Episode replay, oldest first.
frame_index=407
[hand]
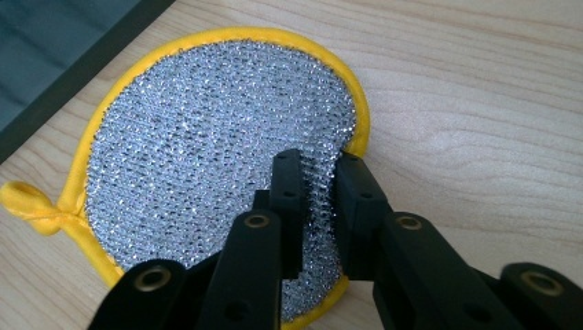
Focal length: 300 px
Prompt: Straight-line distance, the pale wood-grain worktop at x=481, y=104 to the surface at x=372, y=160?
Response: 2.0 inches.

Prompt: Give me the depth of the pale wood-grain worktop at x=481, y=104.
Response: 4.8 inches.

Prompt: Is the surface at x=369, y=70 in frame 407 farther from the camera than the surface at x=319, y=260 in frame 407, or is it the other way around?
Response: The surface at x=369, y=70 in frame 407.

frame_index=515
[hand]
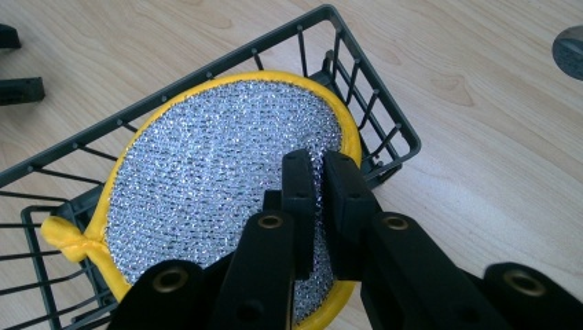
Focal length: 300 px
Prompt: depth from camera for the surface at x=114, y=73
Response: 11.1 inches.

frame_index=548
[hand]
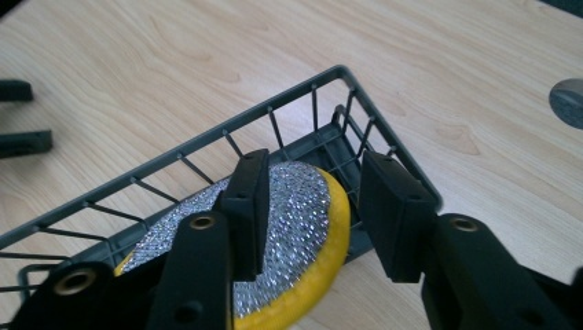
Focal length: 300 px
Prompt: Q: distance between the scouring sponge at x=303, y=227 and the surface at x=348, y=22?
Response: 9.9 inches.

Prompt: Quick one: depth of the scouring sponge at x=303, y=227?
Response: 4.8 inches.

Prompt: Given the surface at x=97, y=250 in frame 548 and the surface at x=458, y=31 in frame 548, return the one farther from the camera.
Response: The surface at x=458, y=31 in frame 548.

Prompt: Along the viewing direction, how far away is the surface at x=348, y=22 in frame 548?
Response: 11.8 inches.

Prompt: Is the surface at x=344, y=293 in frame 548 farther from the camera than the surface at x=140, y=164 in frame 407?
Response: Yes.

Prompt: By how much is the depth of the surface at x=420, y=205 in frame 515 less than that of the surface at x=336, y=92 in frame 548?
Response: 1.8 inches.

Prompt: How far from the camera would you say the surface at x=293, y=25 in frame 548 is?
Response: 12.0 inches.

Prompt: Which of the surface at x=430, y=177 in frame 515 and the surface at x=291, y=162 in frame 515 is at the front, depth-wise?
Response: The surface at x=291, y=162 in frame 515.

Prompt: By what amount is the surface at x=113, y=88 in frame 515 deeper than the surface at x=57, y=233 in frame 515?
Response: 5.2 inches.

